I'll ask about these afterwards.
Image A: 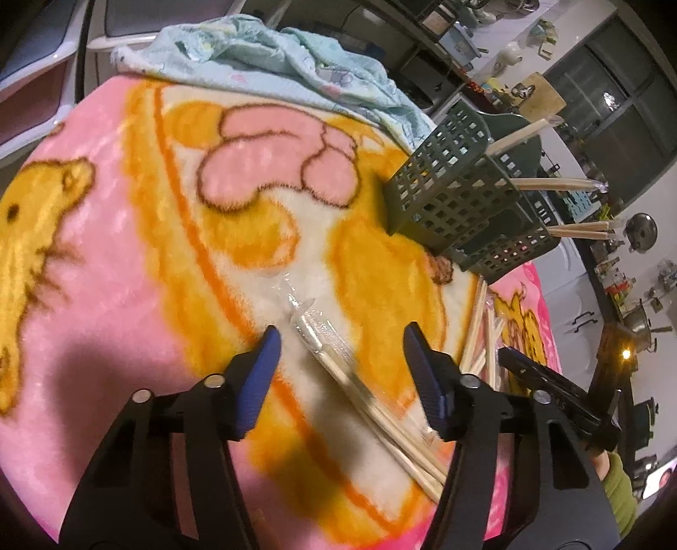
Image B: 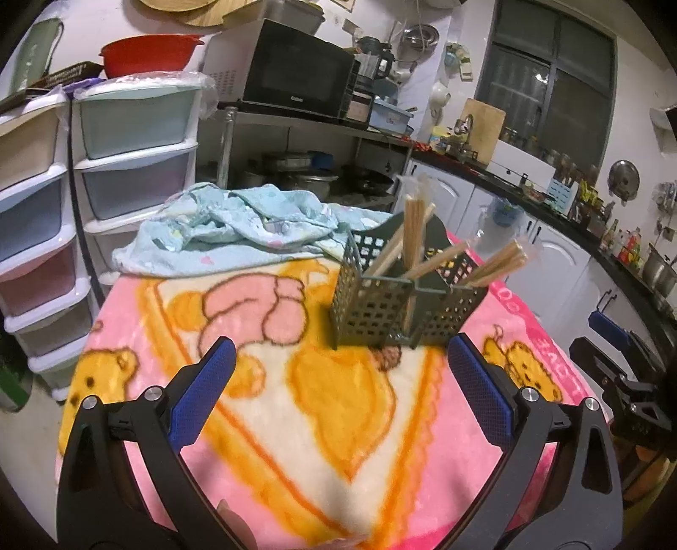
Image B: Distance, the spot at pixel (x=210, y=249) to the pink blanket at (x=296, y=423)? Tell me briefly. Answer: Somewhere around 30.2 cm.
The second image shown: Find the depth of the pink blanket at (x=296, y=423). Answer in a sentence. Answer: I'd say 20.9 cm.
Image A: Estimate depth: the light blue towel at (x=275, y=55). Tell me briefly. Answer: Looks like 22.7 cm.
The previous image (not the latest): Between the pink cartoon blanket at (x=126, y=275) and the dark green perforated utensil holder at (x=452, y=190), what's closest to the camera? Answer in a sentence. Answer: The pink cartoon blanket is closer.
